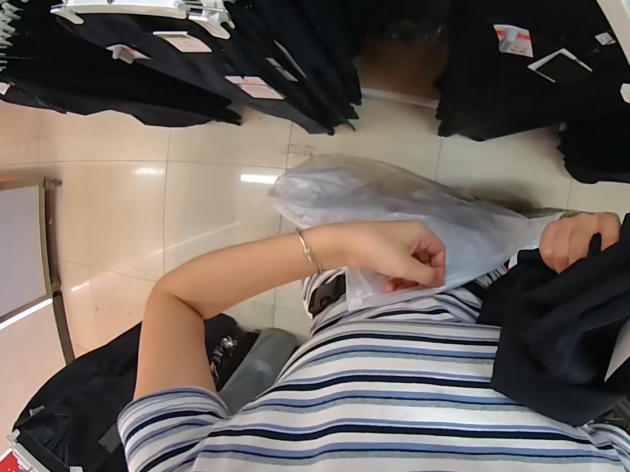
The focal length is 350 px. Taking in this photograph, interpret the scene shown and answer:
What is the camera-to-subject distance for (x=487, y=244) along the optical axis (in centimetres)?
40.7

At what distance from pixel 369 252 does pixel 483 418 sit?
0.184 meters

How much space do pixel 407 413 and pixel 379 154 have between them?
4.199 ft

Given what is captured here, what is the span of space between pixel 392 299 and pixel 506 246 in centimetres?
18.9

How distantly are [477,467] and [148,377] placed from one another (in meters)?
0.260

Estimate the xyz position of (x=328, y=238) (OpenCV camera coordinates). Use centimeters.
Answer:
(1.3, 0.2, 32.9)

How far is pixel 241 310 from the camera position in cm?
163.1

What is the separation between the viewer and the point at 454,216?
0.480 meters

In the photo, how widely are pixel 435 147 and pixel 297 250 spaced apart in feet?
3.765

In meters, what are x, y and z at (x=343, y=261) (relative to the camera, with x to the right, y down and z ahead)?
(0.027, 0.025, 0.338)

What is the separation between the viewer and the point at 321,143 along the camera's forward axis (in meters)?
1.407

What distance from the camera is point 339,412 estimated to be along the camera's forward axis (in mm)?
191

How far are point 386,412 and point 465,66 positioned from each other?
2.693ft

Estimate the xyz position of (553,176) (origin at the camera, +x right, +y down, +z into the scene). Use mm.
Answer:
(979, -272, 1194)

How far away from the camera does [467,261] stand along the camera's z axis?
0.376 metres

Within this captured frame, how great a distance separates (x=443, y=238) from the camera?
40.7cm

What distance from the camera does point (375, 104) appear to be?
131.3 centimetres

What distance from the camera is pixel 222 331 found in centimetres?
150.4
